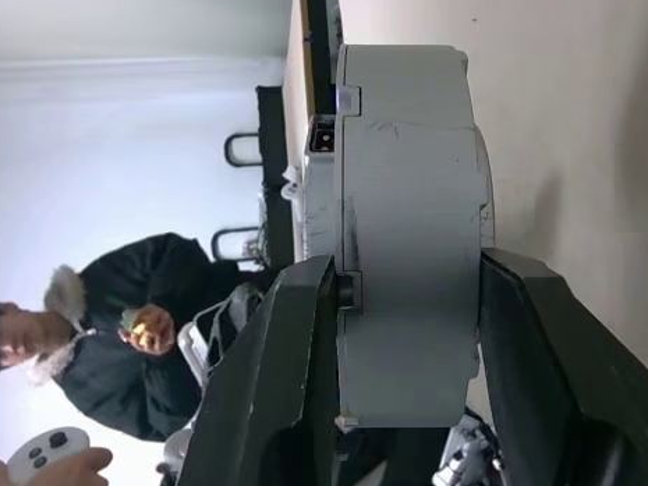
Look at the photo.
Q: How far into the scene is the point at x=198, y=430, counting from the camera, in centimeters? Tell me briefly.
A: Seen from the camera, the point at x=198, y=430 lies at a depth of 6.3 centimeters.
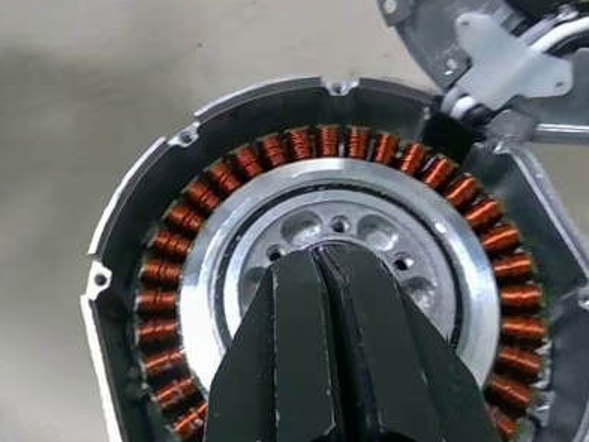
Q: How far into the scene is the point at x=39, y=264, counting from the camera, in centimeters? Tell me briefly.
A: Seen from the camera, the point at x=39, y=264 lies at a depth of 14.4 centimeters.
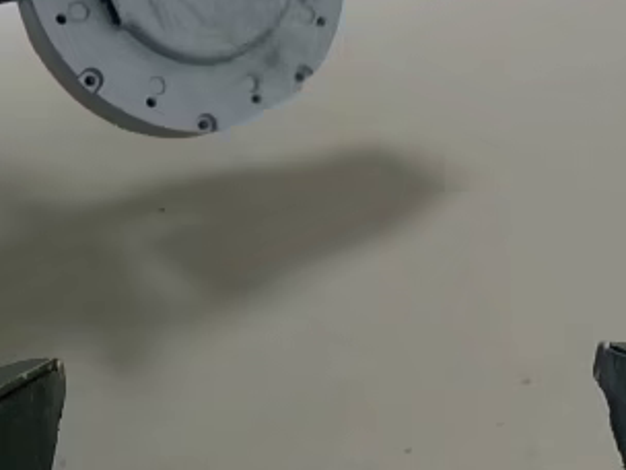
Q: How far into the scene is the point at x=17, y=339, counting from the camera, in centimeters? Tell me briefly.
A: Seen from the camera, the point at x=17, y=339 lies at a depth of 21.3 centimeters.
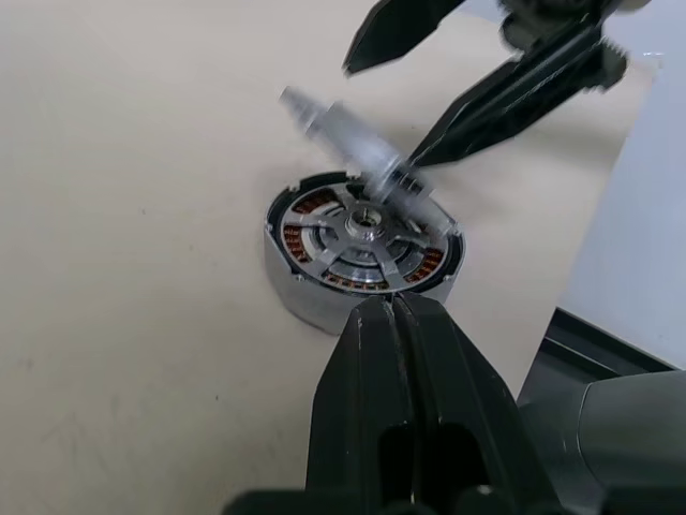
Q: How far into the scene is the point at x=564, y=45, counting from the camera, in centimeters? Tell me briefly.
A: Seen from the camera, the point at x=564, y=45 lies at a depth of 14.1 centimeters.
